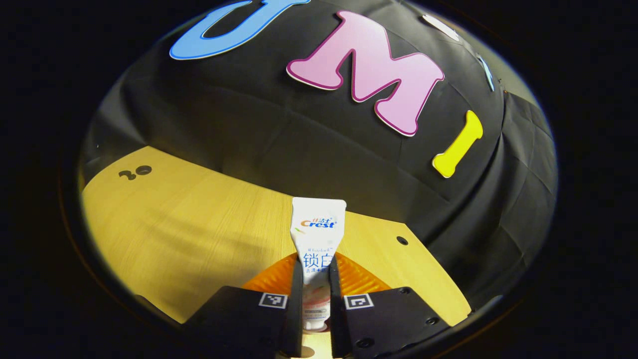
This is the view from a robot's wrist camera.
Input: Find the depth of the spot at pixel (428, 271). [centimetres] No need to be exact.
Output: About 34 cm
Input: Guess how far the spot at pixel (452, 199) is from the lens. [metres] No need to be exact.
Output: About 0.53 m
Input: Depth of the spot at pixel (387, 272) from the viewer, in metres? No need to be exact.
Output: About 0.30 m
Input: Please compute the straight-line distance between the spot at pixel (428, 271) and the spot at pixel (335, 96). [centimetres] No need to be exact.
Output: About 61 cm
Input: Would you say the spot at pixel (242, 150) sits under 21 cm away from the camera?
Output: No
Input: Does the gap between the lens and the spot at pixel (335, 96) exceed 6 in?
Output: Yes
